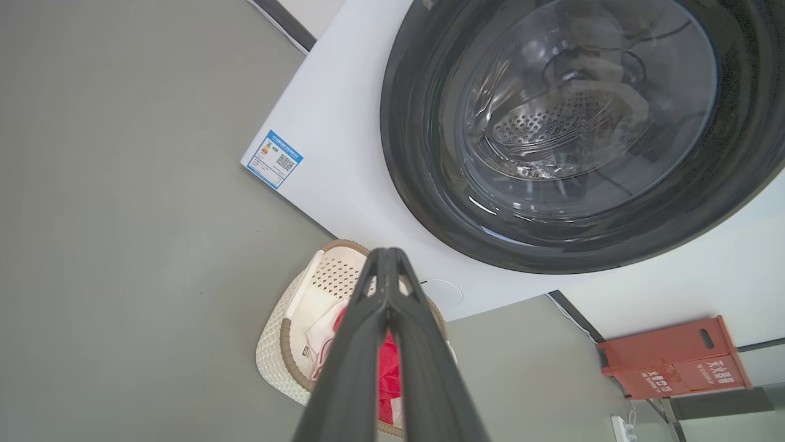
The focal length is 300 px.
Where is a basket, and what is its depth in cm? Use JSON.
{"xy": [276, 363], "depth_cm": 38.1}
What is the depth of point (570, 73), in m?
0.379
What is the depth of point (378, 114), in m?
0.435
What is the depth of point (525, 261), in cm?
51.8
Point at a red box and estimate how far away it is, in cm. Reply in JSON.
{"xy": [674, 360], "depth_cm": 117.2}
